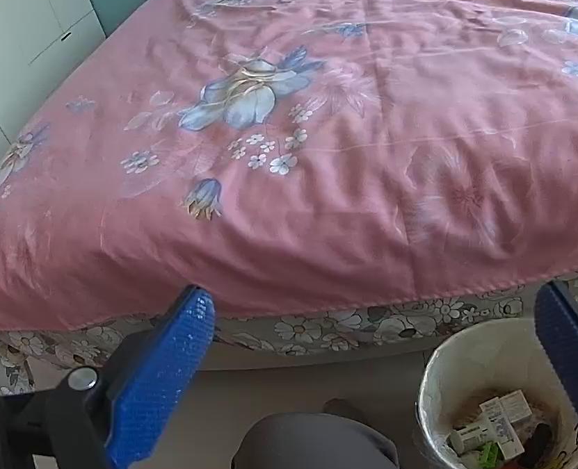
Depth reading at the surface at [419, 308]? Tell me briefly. About 0.521 m.
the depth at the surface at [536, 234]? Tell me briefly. I'd say 0.404 m.
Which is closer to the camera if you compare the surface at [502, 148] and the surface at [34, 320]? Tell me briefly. The surface at [502, 148] is closer to the camera.
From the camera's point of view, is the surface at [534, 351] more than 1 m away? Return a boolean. False
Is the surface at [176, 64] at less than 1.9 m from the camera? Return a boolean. True
